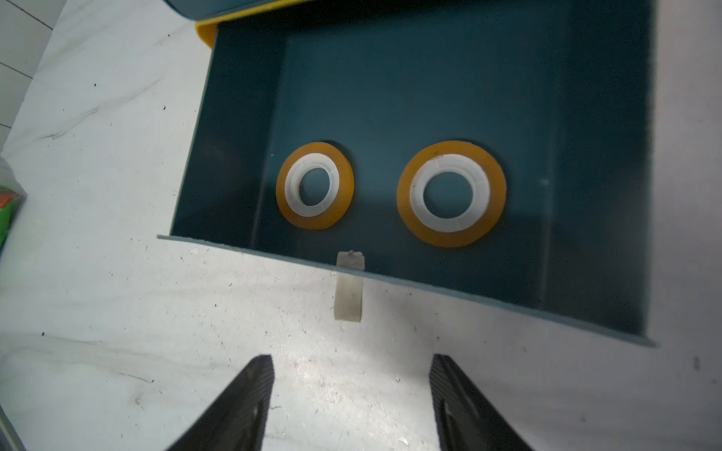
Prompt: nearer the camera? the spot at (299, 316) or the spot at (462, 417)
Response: the spot at (462, 417)

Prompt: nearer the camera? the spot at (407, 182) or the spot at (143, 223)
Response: the spot at (407, 182)

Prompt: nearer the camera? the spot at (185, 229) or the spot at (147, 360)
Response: the spot at (185, 229)

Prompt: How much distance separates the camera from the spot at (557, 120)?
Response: 5.1 in

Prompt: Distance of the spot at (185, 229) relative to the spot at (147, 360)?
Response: 5.5 in

